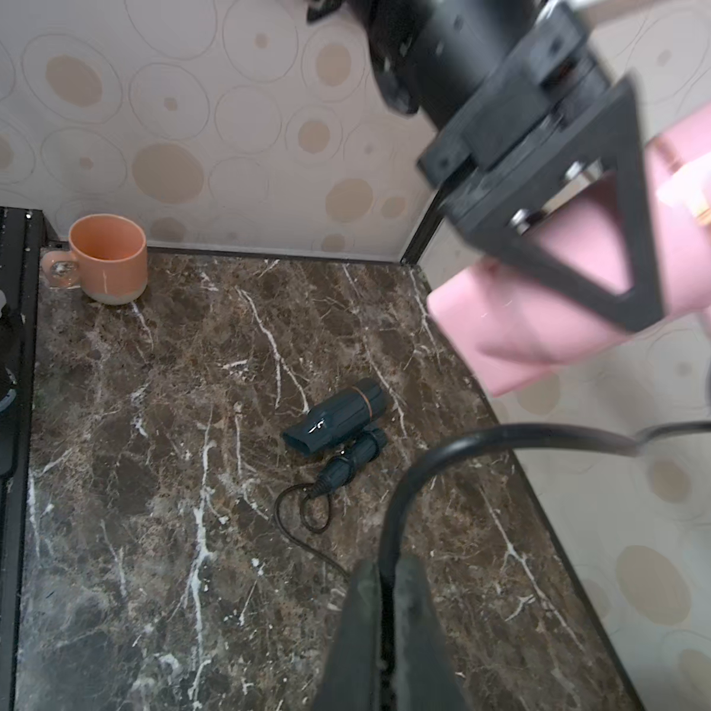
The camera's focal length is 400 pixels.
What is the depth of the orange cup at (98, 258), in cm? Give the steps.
Actual size ~ 11.2 cm
Endpoints: (86, 294), (113, 215)
Apparent size = sqrt((113 - 86)**2 + (294 - 215)**2) = 83 px
Depth = focal length * actual size / apparent size = 400 * 11.2 / 83 = 54.0 cm
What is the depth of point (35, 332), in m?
0.529
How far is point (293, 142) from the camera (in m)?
0.697
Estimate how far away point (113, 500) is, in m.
0.464
